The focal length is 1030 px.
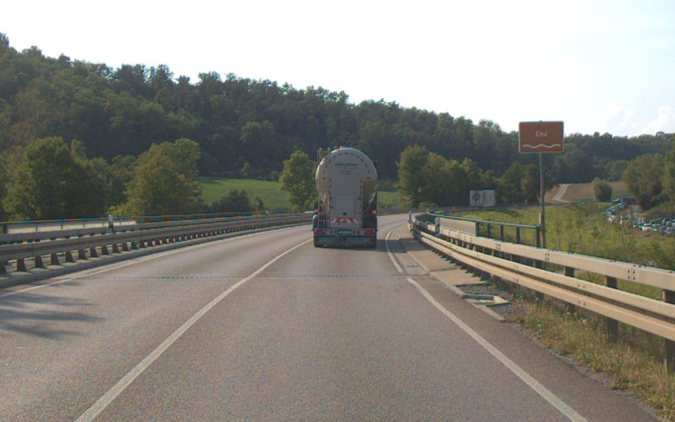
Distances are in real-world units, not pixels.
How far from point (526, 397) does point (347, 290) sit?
34.6 feet

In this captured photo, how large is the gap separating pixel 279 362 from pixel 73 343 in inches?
104

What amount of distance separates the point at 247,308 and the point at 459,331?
3672 millimetres

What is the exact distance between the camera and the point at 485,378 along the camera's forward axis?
364 inches

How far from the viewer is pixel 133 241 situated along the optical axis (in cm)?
3494

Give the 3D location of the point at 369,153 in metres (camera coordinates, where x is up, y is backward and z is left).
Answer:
(2.13, -40.35, -1.24)

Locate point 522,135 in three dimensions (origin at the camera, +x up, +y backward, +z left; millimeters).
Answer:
(1460, -20938, -3748)

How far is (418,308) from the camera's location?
51.5ft

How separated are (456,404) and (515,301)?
6.76 m

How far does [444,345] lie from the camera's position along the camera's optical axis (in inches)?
450

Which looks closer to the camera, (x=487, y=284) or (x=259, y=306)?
(x=259, y=306)

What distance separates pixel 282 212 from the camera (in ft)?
260

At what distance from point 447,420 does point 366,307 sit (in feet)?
27.3

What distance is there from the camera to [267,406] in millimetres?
7897

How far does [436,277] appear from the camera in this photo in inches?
914

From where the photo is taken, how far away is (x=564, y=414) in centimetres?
772

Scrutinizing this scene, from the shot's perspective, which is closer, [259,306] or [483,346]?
[483,346]

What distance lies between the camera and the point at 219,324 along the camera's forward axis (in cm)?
1311

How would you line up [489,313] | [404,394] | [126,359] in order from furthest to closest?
1. [489,313]
2. [126,359]
3. [404,394]

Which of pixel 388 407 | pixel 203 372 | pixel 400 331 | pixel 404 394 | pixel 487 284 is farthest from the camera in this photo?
pixel 487 284

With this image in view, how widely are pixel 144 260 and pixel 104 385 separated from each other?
19.1 m

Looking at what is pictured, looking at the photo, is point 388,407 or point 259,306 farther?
point 259,306

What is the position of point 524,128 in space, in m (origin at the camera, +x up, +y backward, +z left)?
(1.59, -20.91, -3.79)
